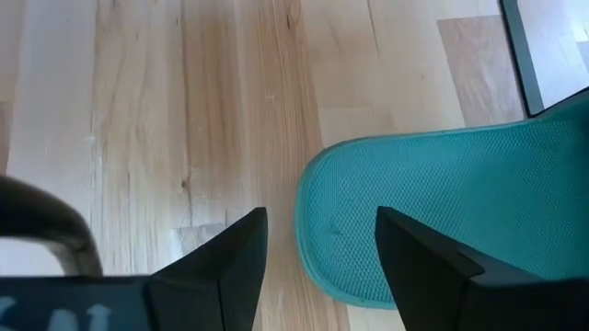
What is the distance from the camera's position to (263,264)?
3.74 inches

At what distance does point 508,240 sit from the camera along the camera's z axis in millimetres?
145

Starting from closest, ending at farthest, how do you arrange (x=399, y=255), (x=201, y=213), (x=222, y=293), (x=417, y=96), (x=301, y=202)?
(x=222, y=293) → (x=399, y=255) → (x=301, y=202) → (x=201, y=213) → (x=417, y=96)

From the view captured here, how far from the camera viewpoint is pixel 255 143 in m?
0.177

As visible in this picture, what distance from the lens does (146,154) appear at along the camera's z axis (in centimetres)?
17.3

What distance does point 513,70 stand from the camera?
0.197 metres

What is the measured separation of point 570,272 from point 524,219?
0.105 feet

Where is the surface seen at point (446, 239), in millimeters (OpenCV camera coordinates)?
(39, 19, 78)

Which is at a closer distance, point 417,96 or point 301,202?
point 301,202

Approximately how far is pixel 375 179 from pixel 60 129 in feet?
0.602

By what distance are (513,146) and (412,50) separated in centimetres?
8.8

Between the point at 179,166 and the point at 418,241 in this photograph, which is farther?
the point at 179,166

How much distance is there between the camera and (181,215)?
0.539ft

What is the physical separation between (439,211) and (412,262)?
0.077m

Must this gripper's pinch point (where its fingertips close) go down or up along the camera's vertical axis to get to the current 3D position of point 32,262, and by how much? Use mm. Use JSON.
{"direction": "down", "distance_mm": 30}

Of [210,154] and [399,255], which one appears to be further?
[210,154]

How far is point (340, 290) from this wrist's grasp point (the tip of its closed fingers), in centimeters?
4.5

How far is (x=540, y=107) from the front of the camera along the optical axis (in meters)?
0.190

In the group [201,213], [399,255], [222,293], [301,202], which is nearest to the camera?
[222,293]

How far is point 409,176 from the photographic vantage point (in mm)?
147

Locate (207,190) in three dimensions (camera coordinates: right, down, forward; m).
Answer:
(-0.050, 0.013, 0.169)

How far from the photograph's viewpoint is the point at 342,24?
20.0cm

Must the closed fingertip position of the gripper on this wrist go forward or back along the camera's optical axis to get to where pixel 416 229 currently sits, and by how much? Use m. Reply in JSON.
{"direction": "back", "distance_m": 0.026}

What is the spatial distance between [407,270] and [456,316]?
21 millimetres

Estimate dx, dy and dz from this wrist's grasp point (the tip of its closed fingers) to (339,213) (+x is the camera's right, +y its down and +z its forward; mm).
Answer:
(10, 2, 32)

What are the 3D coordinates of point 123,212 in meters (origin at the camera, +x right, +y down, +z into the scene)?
(-0.096, 0.025, 0.164)

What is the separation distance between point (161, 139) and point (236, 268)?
134 millimetres
